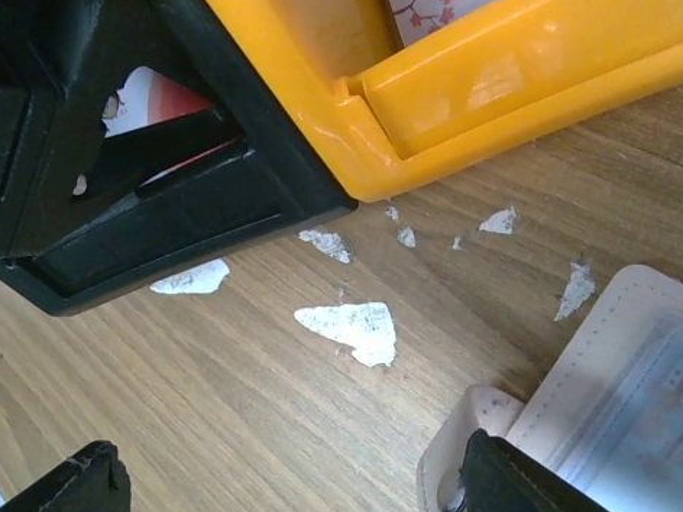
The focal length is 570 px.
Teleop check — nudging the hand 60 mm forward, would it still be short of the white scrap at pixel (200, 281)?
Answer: yep
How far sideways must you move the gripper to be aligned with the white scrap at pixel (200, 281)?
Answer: left: 33 mm
